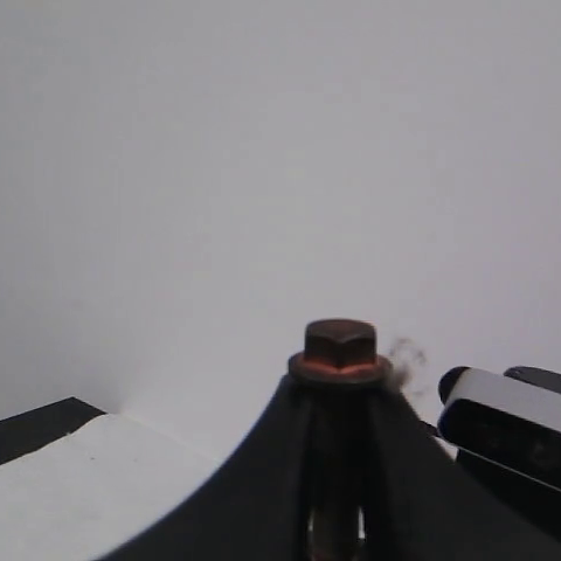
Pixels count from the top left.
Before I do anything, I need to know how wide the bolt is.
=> roughly 1.4 cm
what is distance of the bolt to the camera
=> roughly 10.5 cm
